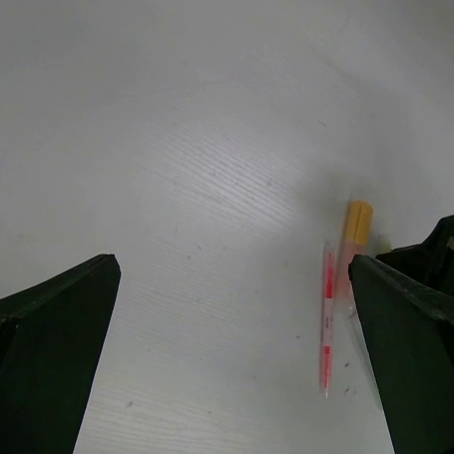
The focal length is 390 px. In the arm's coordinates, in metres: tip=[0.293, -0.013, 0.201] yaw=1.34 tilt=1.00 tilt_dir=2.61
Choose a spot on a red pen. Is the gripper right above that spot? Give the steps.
Red pen: at (329, 254)
Where the gripper would land: (148, 250)
Offset right in the picture ≈ 0.181 m
Offset up in the picture ≈ -0.010 m
Picture right, in the arm's axes = (cos(yaw), sin(yaw)) = (cos(1.34), sin(1.34)) = (0.229, 0.973)
Picture up, in the arm's axes = (-sin(yaw), cos(yaw)) = (-0.973, 0.229)
Move = offset right * picture right + offset up * picture up = 0.181 * (0.229, 0.973) + (-0.010) * (-0.973, 0.229) = (0.051, 0.174) m
New position = tip + move = (0.293, -0.013) + (0.051, 0.174) = (0.344, 0.161) m
Distance to move = sqrt(0.051^2 + 0.174^2) = 0.181 m
Lined up (within 0.02 m)? 0.181 >= 0.02, so no
